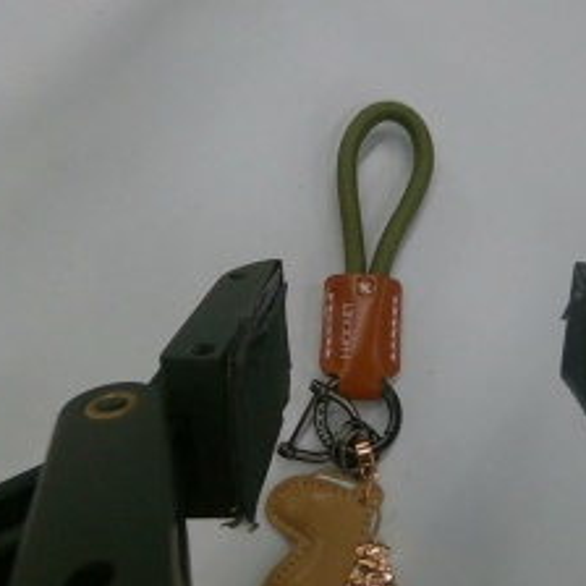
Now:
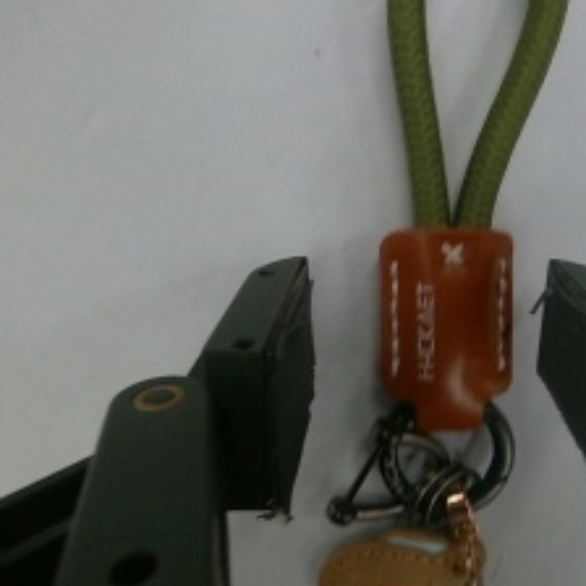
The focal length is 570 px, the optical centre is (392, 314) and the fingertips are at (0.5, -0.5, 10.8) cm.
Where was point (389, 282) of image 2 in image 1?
[328, 303]
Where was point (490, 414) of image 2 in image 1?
[385, 389]
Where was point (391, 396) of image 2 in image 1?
[324, 371]
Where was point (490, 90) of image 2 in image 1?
[393, 207]
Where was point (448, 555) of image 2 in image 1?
[356, 490]
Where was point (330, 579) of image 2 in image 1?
[274, 503]
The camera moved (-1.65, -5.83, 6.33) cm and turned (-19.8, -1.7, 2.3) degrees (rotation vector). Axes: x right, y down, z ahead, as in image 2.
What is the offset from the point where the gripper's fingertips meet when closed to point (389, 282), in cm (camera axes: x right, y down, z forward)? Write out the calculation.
In image 1: (328, 303)
Lens distortion: small
Corrected for the turn = (328, 303) rotated by (19.8, 1.7, -2.3) degrees = (337, 99)
Shift in y = 99 − 282 = -183 px
Pixels from centre = 99 − 314 = -215 px
Depth = (focal length × move down − pixels from centre × move ahead) / shift = (570 × (-5.83) − (-215) × 6.33) / (-183) = (-3323.1 − (-1360.95)) / (-183) = -1962.15 / (-183) = 10.7 cm
Right of the camera = (x − centre x) × depth / focal length = (389 − 392) × 10.7 / 570 = -0.1 cm
Down from the camera = (y − centre y) × depth / focal length = (282 − 314) × 10.7 / 570 = -0.6 cm
From the fingertips = (right, down, depth) − fingertips = (-0.1, -0.6, 10.7) − (0.5, -0.5, 10.8) = (-0.6, -0.1, -0.1) cm
Between the fingers? yes
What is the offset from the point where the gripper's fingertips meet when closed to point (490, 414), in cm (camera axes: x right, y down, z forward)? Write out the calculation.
In image 1: (385, 389)
Lens distortion: small
Corrected for the turn = (385, 389) rotated by (19.8, 1.7, -2.3) degrees = (401, 190)
Shift in y = 190 − 414 = -224 px
Pixels from centre = 190 − 314 = -124 px
Depth = (focal length × move down − pixels from centre × move ahead) / shift = (570 × (-5.83) − (-124) × 6.33) / (-224) = (-3323.1 − (-784.92)) / (-224) = -2538.18 / (-224) = 11.3 cm
Right of the camera = (x − centre x) × depth / focal length = (490 − 392) × 11.3 / 570 = 1.9 cm
Down from the camera = (y − centre y) × depth / focal length = (414 − 314) × 11.3 / 570 = 2.0 cm
From the fingertips = (right, down, depth) − fingertips = (1.9, 2.0, 11.3) − (0.5, -0.5, 10.8) = (1.4, 2.5, 0.5) cm
Between the fingers? no
